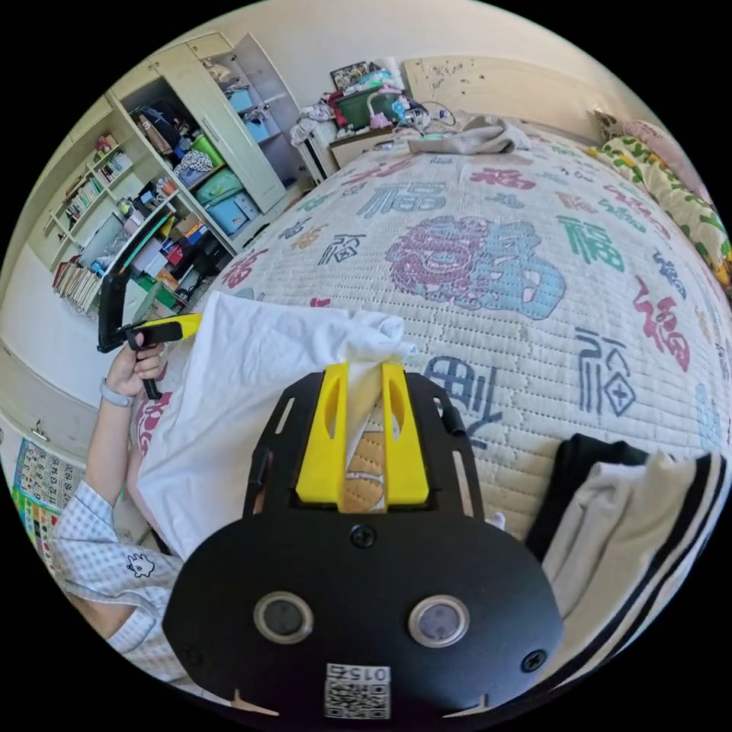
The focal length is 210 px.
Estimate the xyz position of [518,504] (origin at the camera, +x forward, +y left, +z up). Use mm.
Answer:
(109, -108, -94)

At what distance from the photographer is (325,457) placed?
6.9cm

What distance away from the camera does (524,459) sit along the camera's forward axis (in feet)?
0.392

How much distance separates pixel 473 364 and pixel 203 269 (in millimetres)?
2515

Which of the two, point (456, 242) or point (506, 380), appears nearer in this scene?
point (506, 380)

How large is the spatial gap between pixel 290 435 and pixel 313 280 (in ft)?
0.817

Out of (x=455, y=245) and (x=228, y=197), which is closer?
(x=455, y=245)

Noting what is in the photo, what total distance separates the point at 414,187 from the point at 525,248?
275 mm

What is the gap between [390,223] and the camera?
0.278 m

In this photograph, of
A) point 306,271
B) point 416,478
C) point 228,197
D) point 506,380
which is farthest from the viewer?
point 228,197

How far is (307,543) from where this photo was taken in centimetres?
4.2

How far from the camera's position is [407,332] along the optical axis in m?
0.191

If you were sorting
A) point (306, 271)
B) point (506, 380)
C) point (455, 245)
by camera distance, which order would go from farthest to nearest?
point (306, 271) > point (455, 245) > point (506, 380)

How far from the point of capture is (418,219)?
26.5 cm

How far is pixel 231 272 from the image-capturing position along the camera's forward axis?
41.0 centimetres

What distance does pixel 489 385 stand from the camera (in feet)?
0.487

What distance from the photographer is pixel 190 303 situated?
1770mm

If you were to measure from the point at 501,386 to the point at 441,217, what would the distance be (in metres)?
0.259

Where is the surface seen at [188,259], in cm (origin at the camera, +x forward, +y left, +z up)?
(156.4, 180.3, 113.4)

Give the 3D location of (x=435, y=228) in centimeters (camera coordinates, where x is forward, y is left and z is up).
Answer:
(24.3, -9.6, 19.2)

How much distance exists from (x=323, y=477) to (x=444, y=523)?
0.128ft

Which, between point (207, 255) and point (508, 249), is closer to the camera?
point (508, 249)

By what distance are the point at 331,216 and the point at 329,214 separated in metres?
0.023
